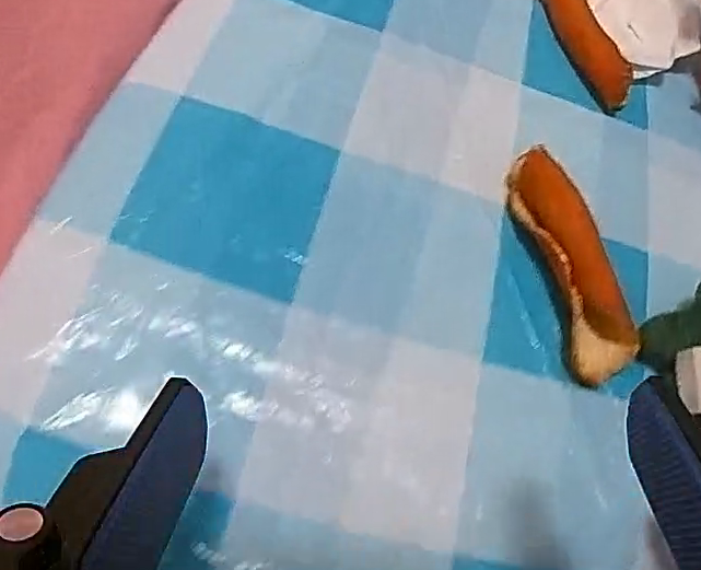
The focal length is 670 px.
[request] Does the point at 94,461 lie farther from the camera than the point at 231,158?
[reply] no
[request] camera to the point at 358,531 distance pls
(Unit: cm) Reply in plain English.
[reply] I'd say 16.1 cm.
[request] Between the point at 338,477 and the point at 219,298, what's the distance, in cm? Reply in plain English.
[reply] They're about 5.8 cm apart.
[request] In the actual world, the point at 94,461 is how far from the point at 231,158, in cm? Reply in plain English.
[reply] About 12.6 cm, straight-line.
[request] Where along the depth axis is the point at 560,281, counting from the camera, in cm? Reply in plain English.
[reply] I'd say 19.8 cm.
